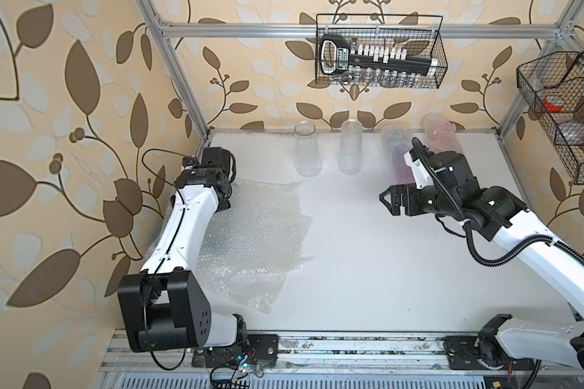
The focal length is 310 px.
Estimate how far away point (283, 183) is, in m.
1.070
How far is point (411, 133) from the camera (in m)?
1.232
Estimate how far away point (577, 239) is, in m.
0.891
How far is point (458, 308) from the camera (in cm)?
82.0
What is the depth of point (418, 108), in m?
1.184
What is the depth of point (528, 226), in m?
0.485
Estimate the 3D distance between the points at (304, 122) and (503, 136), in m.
0.822
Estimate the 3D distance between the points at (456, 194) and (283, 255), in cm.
54.5
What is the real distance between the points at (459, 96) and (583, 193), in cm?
48.0
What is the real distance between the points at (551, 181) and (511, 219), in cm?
66.6
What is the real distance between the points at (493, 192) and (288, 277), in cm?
59.4
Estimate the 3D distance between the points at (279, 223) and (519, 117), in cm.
96.3
